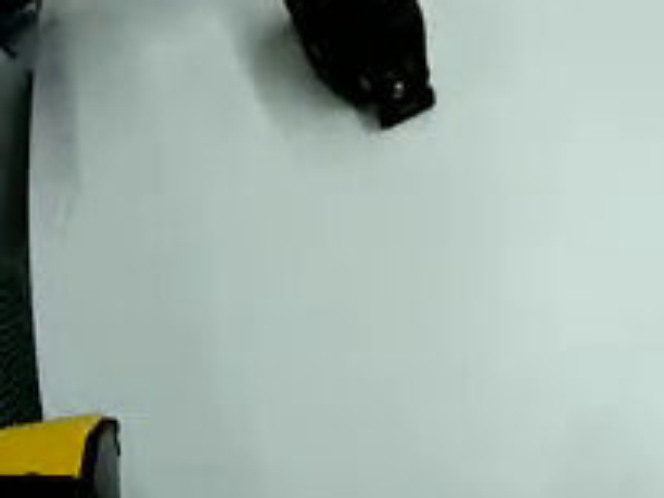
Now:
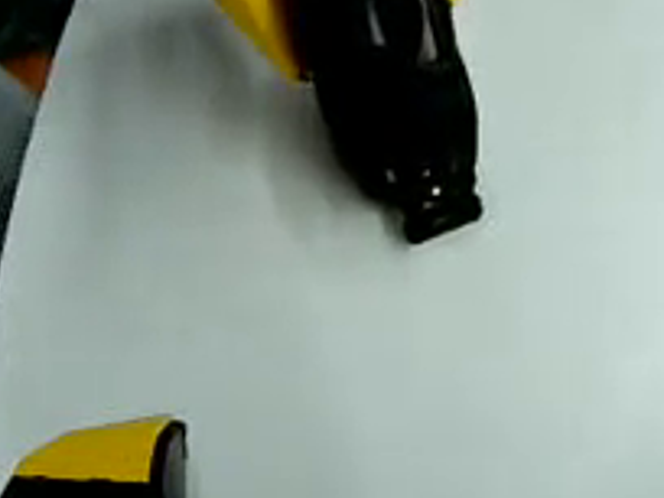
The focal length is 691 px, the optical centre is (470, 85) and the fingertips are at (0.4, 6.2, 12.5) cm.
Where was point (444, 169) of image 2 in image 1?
[403, 72]
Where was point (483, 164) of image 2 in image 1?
[433, 72]
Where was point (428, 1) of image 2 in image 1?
out of view
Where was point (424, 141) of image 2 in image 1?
[385, 53]
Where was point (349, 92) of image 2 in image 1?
[330, 18]
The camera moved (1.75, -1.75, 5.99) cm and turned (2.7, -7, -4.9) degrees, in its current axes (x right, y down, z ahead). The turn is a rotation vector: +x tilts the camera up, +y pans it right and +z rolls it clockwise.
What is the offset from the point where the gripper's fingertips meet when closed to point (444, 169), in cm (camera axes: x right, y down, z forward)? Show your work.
Same point in image 1: (403, 72)
Lens distortion: small
Corrected for the turn = (403, 72) rotated by (-2.7, 7, 4.9) degrees = (488, 103)
Parallax in y = 103 − 169 = -66 px
Pixels from centre = 103 − 85 = 18 px
Depth = (focal length × move down − pixels from centre × move ahead) / parallax = (691 × (-1.75) − 18 × 5.99) / (-66) = (-1209.25 − 107.82) / (-66) = -1317.07 / (-66) = 20.0 cm
Right of the camera = (x − centre x) × depth / focal length = (444 − 470) × 20.0 / 691 = -0.8 cm
Down from the camera = (y − centre y) × depth / focal length = (169 − 85) × 20.0 / 691 = 2.4 cm
Offset = (right, down, depth) − fingertips = (-0.8, 2.4, 20.0) − (0.4, 6.2, 12.5) = (-1.2, -3.8, 7.5) cm
Would the fingertips close on that exact spot? no
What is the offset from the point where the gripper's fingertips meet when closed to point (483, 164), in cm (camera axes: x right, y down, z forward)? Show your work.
Same point in image 1: (433, 72)
Lens distortion: small
Corrected for the turn = (433, 72) rotated by (-2.7, 7, 4.9) degrees = (517, 105)
Parallax in y = 105 − 164 = -59 px
Pixels from centre = 105 − 85 = 20 px
Depth = (focal length × move down − pixels from centre × move ahead) / parallax = (691 × (-1.75) − 20 × 5.99) / (-59) = (-1209.25 − 119.8) / (-59) = -1329.05 / (-59) = 22.5 cm
Right of the camera = (x − centre x) × depth / focal length = (483 − 470) × 22.5 / 691 = 0.4 cm
Down from the camera = (y − centre y) × depth / focal length = (164 − 85) × 22.5 / 691 = 2.6 cm
Offset = (right, down, depth) − fingertips = (0.4, 2.6, 22.5) − (0.4, 6.2, 12.5) = (0.0, -3.6, 10.0) cm
Would the fingertips close on that exact spot? no
